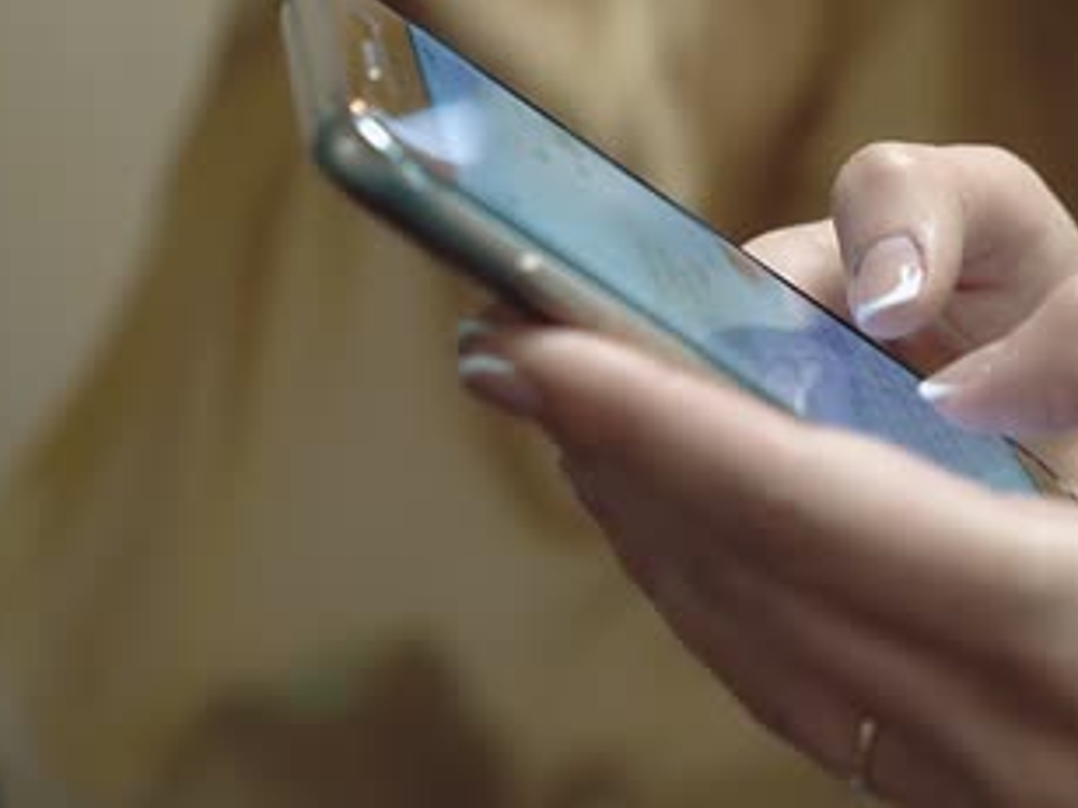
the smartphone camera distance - 0.379 meters.
